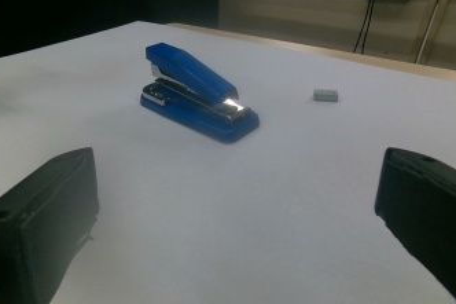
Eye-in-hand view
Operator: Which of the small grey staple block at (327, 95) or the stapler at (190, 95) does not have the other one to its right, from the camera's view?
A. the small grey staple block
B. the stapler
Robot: A
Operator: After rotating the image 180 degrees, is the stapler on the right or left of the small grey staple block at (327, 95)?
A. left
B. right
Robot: B
